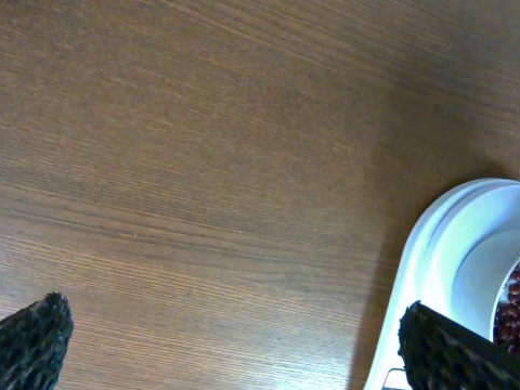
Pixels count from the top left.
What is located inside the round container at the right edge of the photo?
Small dark red pieces
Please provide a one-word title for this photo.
Tabletop
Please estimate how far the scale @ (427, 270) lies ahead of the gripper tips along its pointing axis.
13.4 centimeters
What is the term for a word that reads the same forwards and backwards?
A palindrome
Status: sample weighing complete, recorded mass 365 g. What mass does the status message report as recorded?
The recorded mass is 365 g.
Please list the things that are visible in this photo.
The photo shows a brown wooden surface, a white object with rounded corners, a white round container holding small dark red pieces, and black gripper fingers.
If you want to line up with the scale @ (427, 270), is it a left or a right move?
right
